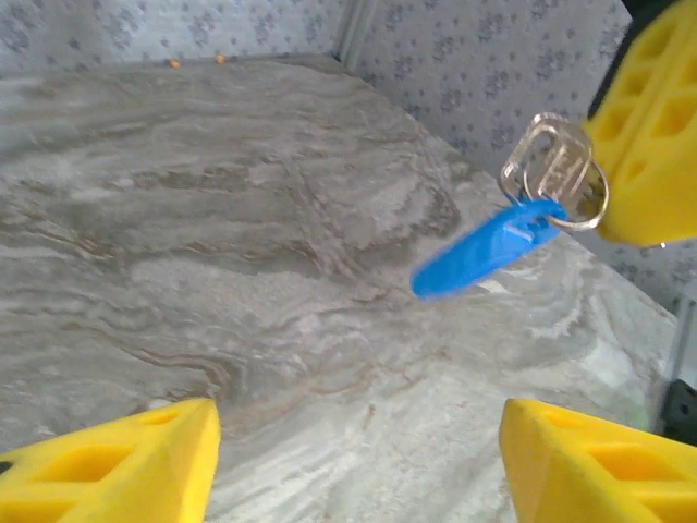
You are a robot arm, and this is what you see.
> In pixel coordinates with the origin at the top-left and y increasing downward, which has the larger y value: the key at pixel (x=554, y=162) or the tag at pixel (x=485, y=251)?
the tag
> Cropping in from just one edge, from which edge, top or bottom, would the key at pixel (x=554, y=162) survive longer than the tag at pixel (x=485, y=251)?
bottom
